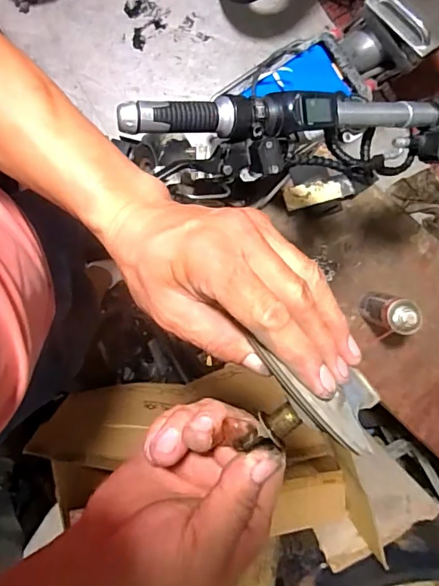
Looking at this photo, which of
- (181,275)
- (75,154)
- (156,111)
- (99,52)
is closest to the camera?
(181,275)

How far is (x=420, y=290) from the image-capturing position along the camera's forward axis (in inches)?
43.74

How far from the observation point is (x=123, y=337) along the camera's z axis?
1.423 m

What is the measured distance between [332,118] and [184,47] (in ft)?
3.399

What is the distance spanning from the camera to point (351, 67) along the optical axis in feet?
3.882

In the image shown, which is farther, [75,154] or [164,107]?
[164,107]

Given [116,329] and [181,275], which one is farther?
[116,329]

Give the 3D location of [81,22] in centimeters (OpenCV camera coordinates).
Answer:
(-44.2, -86.4, 133.3)

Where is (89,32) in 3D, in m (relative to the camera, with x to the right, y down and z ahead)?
(-0.414, -0.827, 1.339)

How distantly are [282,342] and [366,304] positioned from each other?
2.753 ft

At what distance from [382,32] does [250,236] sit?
1.083 meters

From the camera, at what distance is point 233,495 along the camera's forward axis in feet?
0.965

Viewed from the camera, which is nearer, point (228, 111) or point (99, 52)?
point (228, 111)

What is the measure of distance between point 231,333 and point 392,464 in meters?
1.060

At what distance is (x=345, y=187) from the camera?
1.051m

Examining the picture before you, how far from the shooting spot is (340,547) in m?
1.079

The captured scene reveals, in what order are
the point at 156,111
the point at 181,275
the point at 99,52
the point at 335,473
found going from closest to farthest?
the point at 181,275 → the point at 156,111 → the point at 335,473 → the point at 99,52

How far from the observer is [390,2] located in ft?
3.391

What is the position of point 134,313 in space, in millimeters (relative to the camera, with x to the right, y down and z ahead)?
(-253, 44, 1418)

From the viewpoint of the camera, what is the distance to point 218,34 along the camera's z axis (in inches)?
53.23

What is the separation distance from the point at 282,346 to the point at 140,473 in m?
0.147

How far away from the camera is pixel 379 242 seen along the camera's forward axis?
3.581 ft

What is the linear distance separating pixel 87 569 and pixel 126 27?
4.792ft
